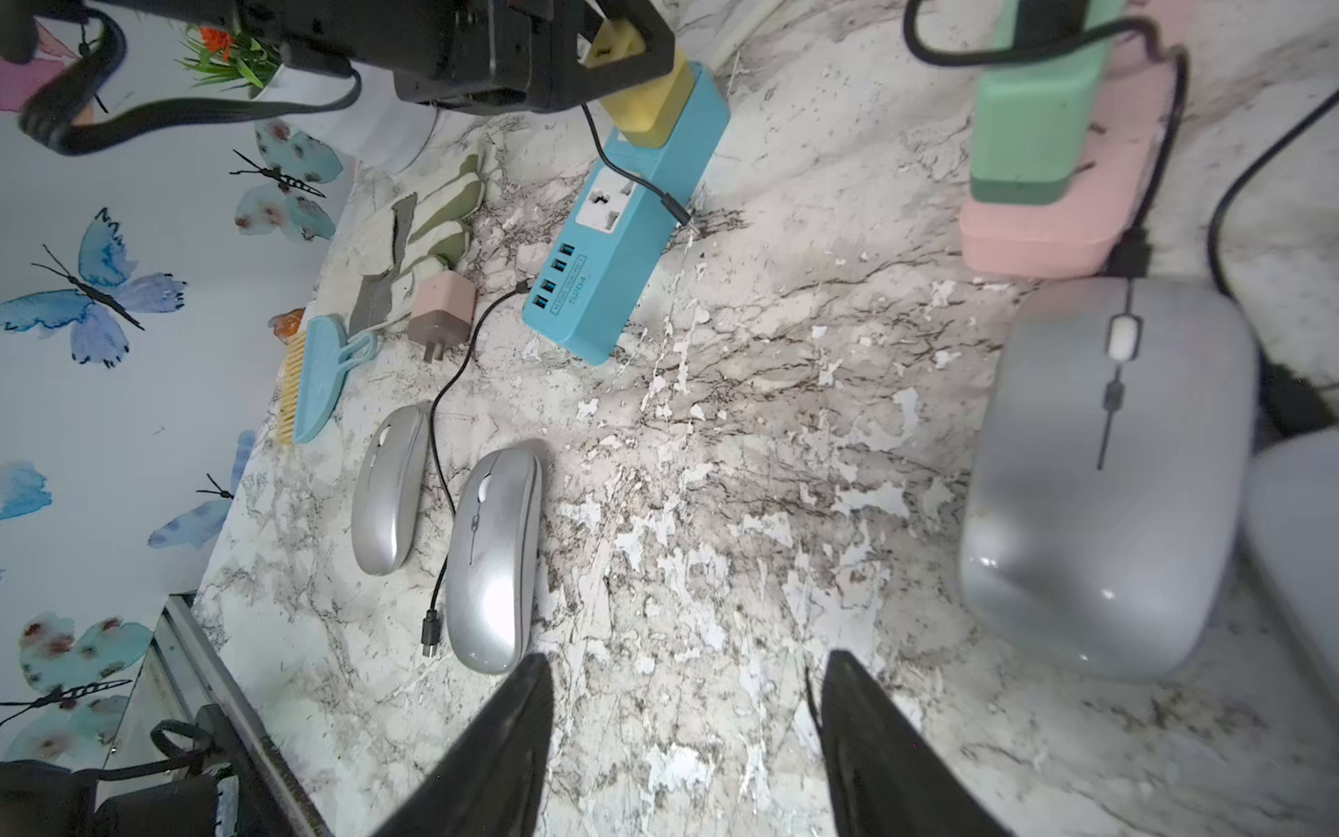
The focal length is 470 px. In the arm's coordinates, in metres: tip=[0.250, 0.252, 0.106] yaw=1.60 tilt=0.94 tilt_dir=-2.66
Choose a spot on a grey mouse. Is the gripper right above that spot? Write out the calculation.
Grey mouse: at (1102, 471)
Where the gripper would land: (810, 647)
Gap right in the picture ≈ 0.091 m
Gap up in the picture ≈ 0.047 m
Picture right, in the arm's axes = (cos(yaw), sin(yaw)) = (cos(1.60), sin(1.60)) = (-0.029, 1.000)
Picture up, in the arm's axes = (-sin(yaw), cos(yaw)) = (-1.000, -0.029)
Move = gap right × picture right + gap up × picture up = 0.091 × (-0.029, 1.000) + 0.047 × (-1.000, -0.029) = (-0.050, 0.090) m
Target = tip + move = (0.250, 0.252) + (-0.050, 0.090) = (0.200, 0.342) m
Distance to move = √((-0.050)² + 0.090²) = 0.103 m
Lined up (within 0.02 m)? 0.103 ≥ 0.02, so no
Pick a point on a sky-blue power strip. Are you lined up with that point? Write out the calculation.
Sky-blue power strip: at (637, 238)
Where the gripper would land: (810, 647)
Gap right in the picture ≈ -0.067 m
Gap up in the picture ≈ 0.181 m
Picture right, in the arm's axes = (cos(yaw), sin(yaw)) = (cos(1.60), sin(1.60)) = (-0.029, 1.000)
Picture up, in the arm's axes = (-sin(yaw), cos(yaw)) = (-1.000, -0.029)
Move = gap right × picture right + gap up × picture up = -0.067 × (-0.029, 1.000) + 0.181 × (-1.000, -0.029) = (-0.179, -0.072) m
Target = tip + move = (0.250, 0.252) + (-0.179, -0.072) = (0.071, 0.180) m
Distance to move = √((-0.179)² + (-0.072)²) = 0.193 m
Lined up (within 0.02 m)? 0.193 ≥ 0.02, so no
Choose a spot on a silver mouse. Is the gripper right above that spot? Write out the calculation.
Silver mouse: at (493, 558)
Where the gripper would land: (810, 647)
Gap right in the picture ≈ -0.153 m
Gap up in the picture ≈ 0.032 m
Picture right, in the arm's axes = (cos(yaw), sin(yaw)) = (cos(1.60), sin(1.60)) = (-0.029, 1.000)
Picture up, in the arm's axes = (-sin(yaw), cos(yaw)) = (-1.000, -0.029)
Move = gap right × picture right + gap up × picture up = -0.153 × (-0.029, 1.000) + 0.032 × (-1.000, -0.029) = (-0.028, -0.154) m
Target = tip + move = (0.250, 0.252) + (-0.028, -0.154) = (0.222, 0.098) m
Distance to move = √((-0.028)² + (-0.154)²) = 0.157 m
Lined up (within 0.02 m)? 0.157 ≥ 0.02, so no
